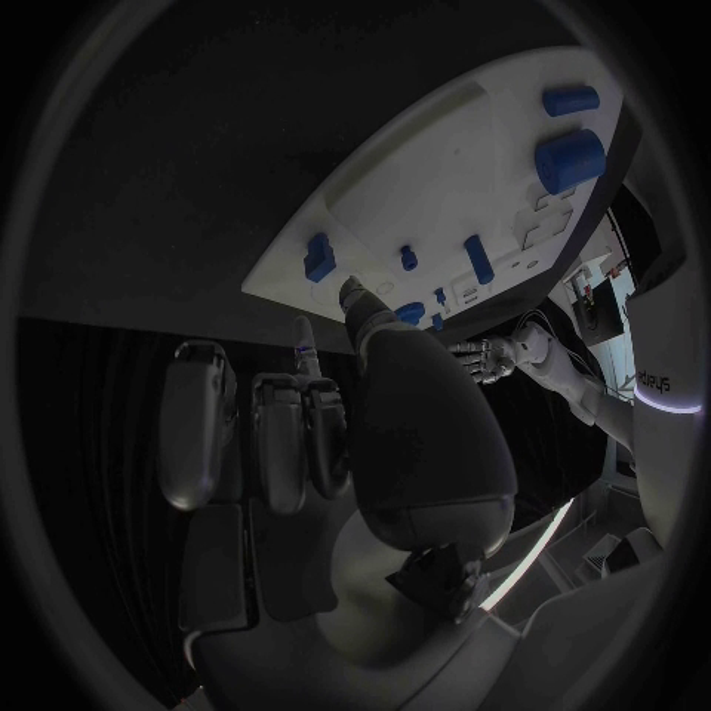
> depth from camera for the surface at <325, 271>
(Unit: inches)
6
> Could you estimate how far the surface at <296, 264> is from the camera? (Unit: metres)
0.16
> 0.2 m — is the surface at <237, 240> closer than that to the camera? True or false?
true
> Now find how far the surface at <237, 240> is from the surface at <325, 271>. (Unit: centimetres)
7
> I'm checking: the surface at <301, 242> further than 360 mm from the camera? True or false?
false
